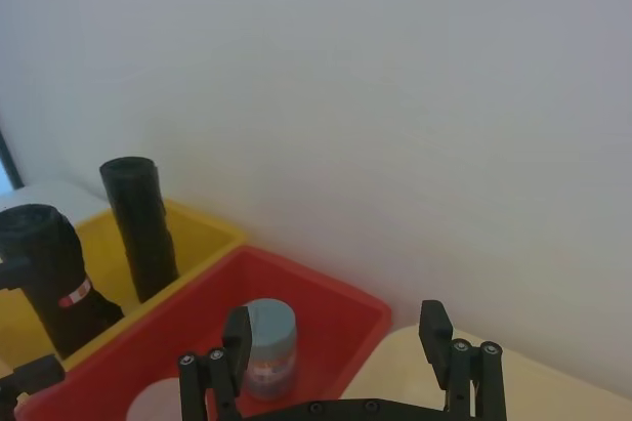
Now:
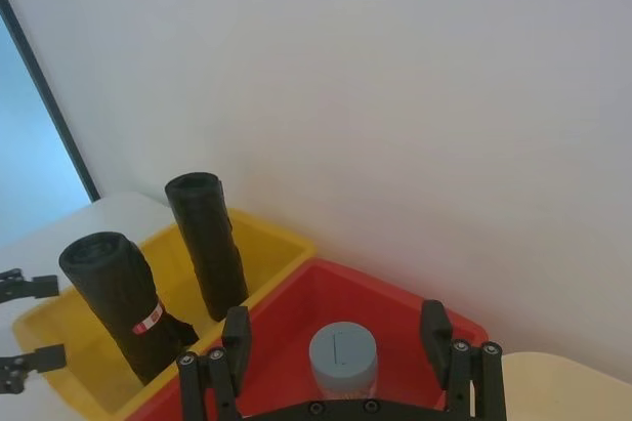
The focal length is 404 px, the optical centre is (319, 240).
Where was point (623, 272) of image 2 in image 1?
[499, 257]
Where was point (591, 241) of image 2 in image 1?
[476, 230]
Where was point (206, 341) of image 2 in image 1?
[131, 318]
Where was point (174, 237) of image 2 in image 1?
[106, 221]
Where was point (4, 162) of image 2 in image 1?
out of view
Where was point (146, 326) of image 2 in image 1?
[73, 300]
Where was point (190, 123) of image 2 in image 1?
[127, 112]
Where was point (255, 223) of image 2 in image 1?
[189, 212]
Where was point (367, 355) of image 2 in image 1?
[286, 327]
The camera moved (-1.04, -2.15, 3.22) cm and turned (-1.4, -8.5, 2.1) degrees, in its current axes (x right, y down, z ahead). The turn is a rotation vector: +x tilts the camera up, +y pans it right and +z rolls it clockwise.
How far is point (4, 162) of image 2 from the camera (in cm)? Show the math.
In image 1: out of view, so can't triangulate
Depth by eye ≈ 78.0 cm
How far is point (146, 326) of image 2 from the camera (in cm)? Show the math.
In image 1: (73, 300)
Lens distortion: small
Corrected for the turn = (73, 300) rotated by (1.4, 8.5, -2.1) degrees = (151, 293)
Parallax in y = 293 - 326 = -33 px
Pixels from centre = 293 - 240 = 53 px
Depth = (focal length × move down - pixels from centre × move ahead) / parallax = (404 × (-2.15) - 53 × 3.22) / (-33) = (-868.6 - 170.66) / (-33) = -1039.26 / (-33) = 31.5 cm
